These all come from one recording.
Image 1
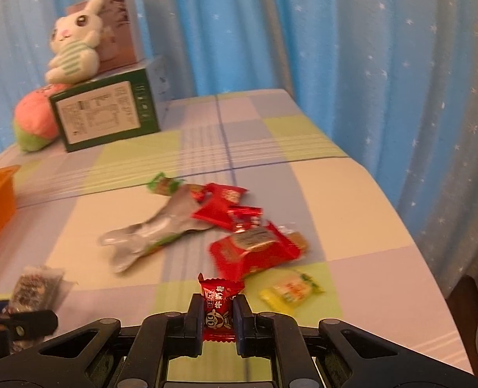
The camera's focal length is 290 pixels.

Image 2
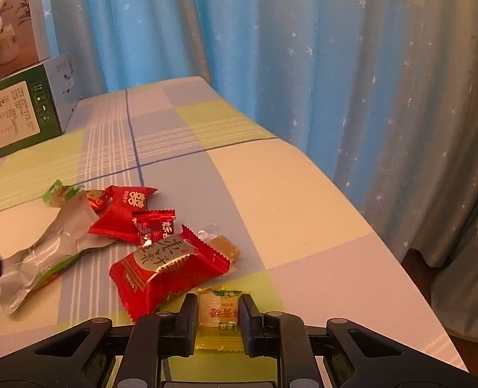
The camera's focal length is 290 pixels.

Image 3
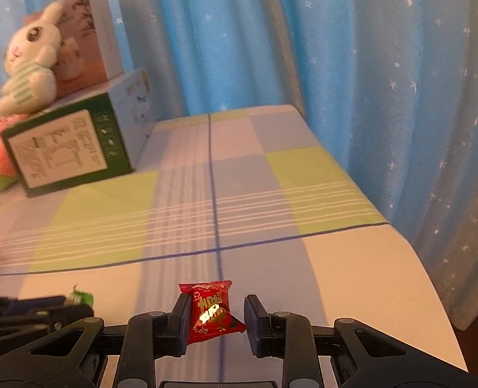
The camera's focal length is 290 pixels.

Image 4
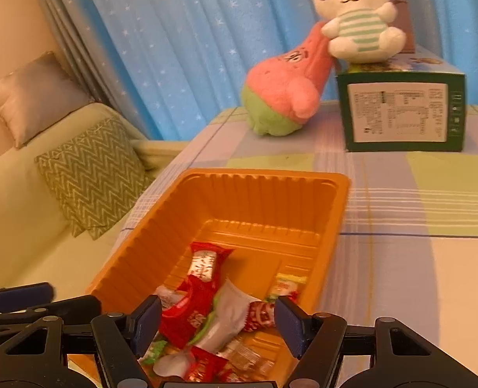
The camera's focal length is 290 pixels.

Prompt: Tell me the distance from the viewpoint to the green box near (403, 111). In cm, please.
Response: 37.4

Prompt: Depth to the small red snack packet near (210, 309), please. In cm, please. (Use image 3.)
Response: 13.5

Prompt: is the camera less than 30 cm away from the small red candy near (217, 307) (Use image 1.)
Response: yes

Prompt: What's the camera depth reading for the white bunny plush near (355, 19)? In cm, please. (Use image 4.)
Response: 35.1

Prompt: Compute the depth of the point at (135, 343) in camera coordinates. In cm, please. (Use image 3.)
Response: 6.9

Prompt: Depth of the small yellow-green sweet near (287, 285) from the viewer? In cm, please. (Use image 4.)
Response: 27.0

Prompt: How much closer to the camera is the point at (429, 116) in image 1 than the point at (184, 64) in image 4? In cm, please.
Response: 31.2

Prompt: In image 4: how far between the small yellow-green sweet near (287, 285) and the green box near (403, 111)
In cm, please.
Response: 30.9

